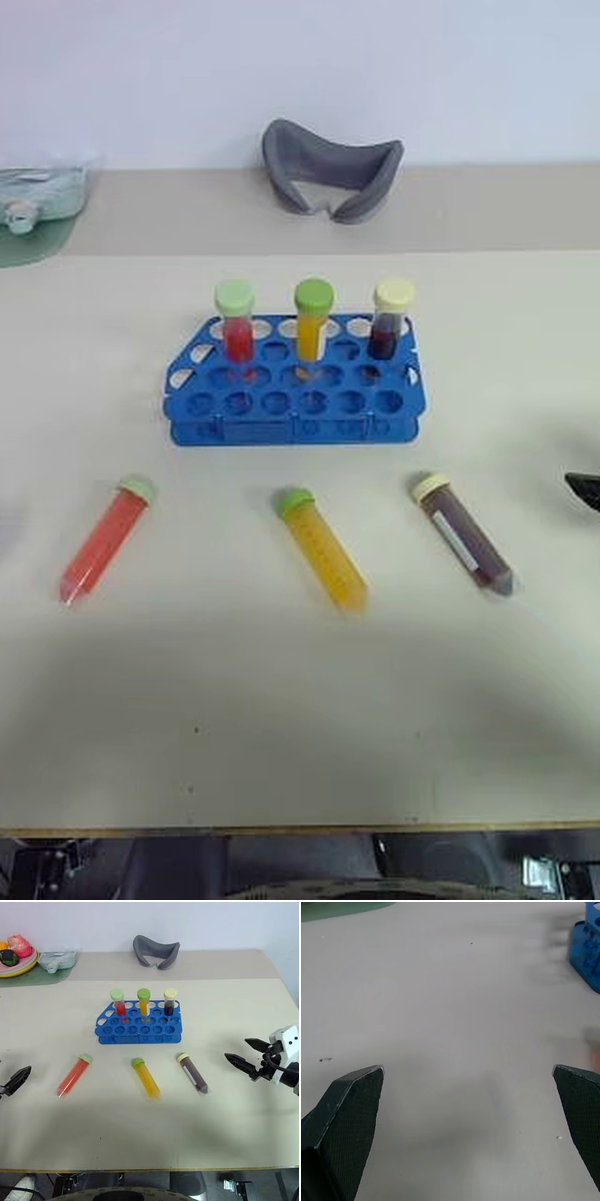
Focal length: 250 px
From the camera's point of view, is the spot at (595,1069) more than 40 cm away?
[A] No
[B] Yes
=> A
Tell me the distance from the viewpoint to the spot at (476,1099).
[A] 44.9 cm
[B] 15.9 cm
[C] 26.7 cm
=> B
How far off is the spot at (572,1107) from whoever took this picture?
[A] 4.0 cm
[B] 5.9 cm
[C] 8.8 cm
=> C
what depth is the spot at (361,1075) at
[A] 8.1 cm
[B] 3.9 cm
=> A
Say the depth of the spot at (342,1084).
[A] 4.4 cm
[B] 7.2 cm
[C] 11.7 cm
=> B
